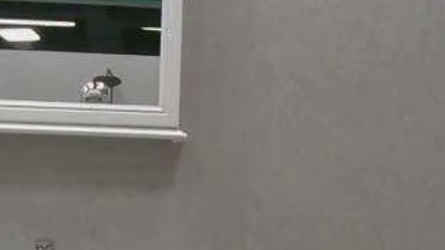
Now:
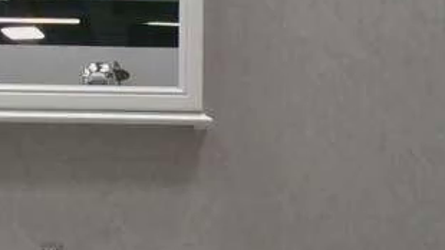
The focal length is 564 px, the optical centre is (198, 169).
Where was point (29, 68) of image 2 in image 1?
[28, 85]
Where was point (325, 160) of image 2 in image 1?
[287, 171]
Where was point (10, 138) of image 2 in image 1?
[10, 146]
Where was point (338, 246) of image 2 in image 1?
[296, 247]
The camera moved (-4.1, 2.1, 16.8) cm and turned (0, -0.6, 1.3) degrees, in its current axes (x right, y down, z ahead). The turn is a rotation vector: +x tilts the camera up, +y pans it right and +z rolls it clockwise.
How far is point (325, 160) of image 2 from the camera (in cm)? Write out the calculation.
Match in image 1: (287, 171)
Lens distortion: small
Without the rotation = (287, 171) rotated by (0, 0.6, -1.3) degrees = (293, 169)
Shift in x = 293 - 325 = -32 px
Pixels from centre = 293 - 198 = 95 px
Depth = (focal length × move right - pixels from centre × move ahead) / shift = (564 × (-4.1) - 95 × 16.8) / (-32) = (-2312.4 - 1596) / (-32) = -3908.4 / (-32) = 122.1 cm
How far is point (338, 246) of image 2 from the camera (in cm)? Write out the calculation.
Match in image 1: (296, 247)
Lens distortion: small
Without the rotation = (296, 247) rotated by (0, 0.6, -1.3) degrees = (304, 245)
Shift in x = 304 - 338 = -34 px
Pixels from centre = 304 - 198 = 106 px
Depth = (focal length × move right - pixels from centre × move ahead) / shift = (564 × (-4.1) - 106 × 16.8) / (-34) = (-2312.4 - 1780.8) / (-34) = -4093.2 / (-34) = 120.4 cm
